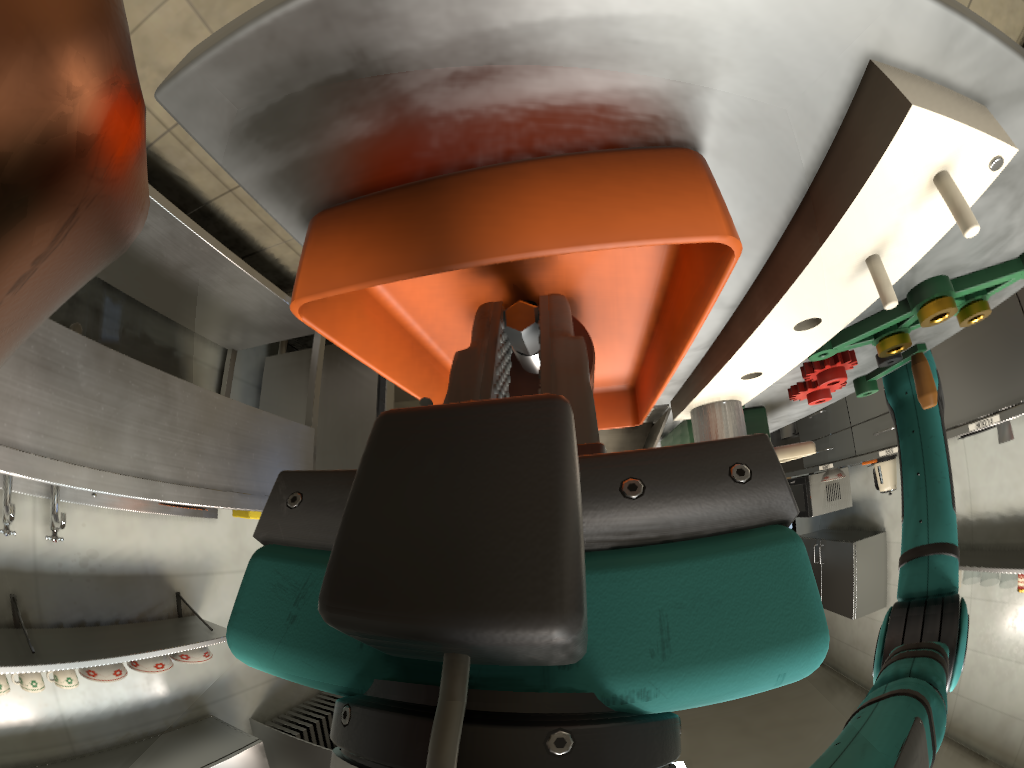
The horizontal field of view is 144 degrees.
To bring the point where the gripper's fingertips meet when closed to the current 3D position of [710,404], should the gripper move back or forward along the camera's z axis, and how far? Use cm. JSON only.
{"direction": "forward", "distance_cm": 19.0}

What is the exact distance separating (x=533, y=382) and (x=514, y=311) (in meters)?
0.048

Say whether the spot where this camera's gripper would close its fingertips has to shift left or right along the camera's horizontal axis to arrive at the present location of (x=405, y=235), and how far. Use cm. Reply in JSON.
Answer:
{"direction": "left", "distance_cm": 3.6}

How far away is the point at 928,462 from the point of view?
1.057 ft

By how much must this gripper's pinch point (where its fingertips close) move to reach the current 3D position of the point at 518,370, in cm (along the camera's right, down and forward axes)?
(-0.2, 1.9, 2.9)

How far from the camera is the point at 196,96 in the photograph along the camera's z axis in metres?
0.068

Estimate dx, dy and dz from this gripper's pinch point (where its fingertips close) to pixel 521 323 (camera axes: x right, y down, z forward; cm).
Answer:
(-0.2, 0.4, -1.6)

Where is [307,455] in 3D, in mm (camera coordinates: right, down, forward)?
(-704, 246, 1264)

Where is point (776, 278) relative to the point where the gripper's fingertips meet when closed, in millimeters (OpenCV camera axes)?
(119, -24, 2)

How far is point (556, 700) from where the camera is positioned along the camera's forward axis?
0.138 feet

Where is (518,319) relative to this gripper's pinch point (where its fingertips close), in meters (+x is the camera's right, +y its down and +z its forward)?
(-0.003, 0.003, -0.015)

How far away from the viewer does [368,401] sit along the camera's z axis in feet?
5.314

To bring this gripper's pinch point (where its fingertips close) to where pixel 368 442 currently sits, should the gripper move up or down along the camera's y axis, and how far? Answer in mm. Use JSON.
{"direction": "down", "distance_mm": 34}

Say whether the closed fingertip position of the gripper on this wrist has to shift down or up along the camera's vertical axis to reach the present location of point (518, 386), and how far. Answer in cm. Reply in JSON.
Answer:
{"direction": "down", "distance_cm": 2.7}

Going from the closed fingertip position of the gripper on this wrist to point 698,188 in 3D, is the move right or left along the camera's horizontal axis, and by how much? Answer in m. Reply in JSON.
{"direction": "right", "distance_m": 0.047}

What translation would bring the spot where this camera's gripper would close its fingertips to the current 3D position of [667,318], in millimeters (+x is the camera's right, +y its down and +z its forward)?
(72, -7, 34)

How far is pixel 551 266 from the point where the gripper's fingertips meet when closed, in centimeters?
2.9

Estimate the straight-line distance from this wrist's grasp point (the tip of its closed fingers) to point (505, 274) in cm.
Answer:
2.7
